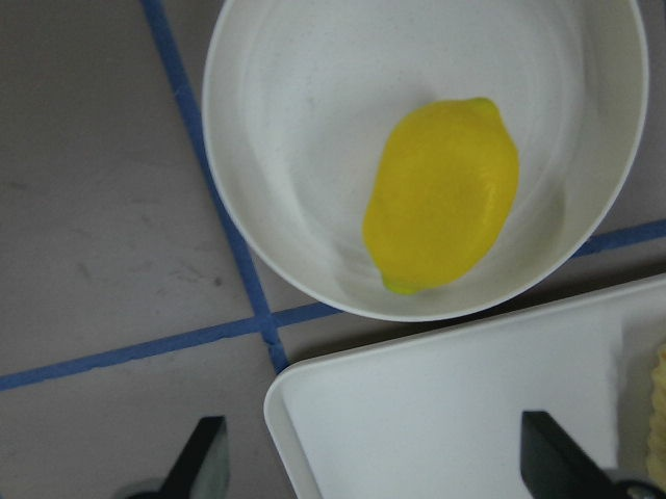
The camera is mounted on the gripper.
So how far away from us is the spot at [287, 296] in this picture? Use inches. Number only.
11.1
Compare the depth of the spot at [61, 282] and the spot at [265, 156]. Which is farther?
spot at [61, 282]
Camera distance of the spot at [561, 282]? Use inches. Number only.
10.5
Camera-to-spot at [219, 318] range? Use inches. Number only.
11.3
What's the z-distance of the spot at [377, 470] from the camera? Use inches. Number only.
12.4
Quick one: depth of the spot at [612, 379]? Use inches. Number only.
11.1
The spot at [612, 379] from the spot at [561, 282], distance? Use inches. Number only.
2.8
